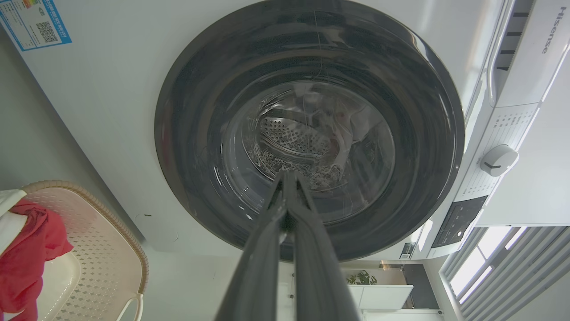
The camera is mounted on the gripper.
Can you tell how far point (108, 183) is from the camera? Answer in metres. Return JSON. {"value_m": 0.412}
Can you tell how far point (206, 55) is from the camera? Answer in metres. Return JSON. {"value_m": 0.268}
Can you tell how far point (348, 150) is from the camera? Answer in metres. Return JSON. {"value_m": 0.373}
Can you tell how far point (512, 121) is from the camera? Answer in metres. Return JSON. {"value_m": 0.317}
Can you tell how far point (298, 59) is from the camera? Answer in metres. Return JSON. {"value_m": 0.277}
